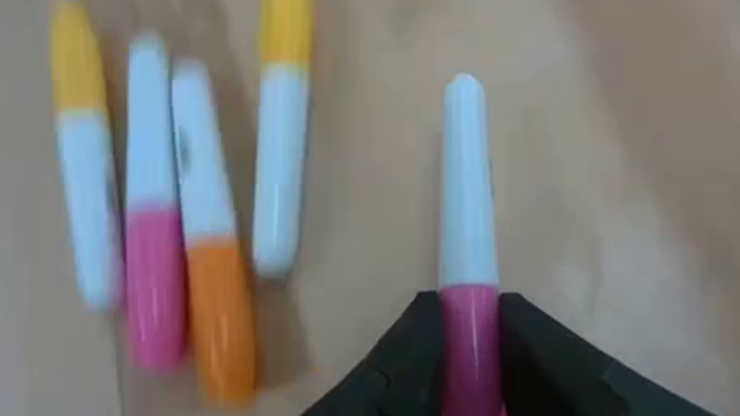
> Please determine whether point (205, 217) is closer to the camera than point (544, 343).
no
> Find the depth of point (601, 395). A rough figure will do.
6 cm
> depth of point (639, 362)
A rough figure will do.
11 cm
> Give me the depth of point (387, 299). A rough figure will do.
12 cm
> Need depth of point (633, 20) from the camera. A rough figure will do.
14 cm
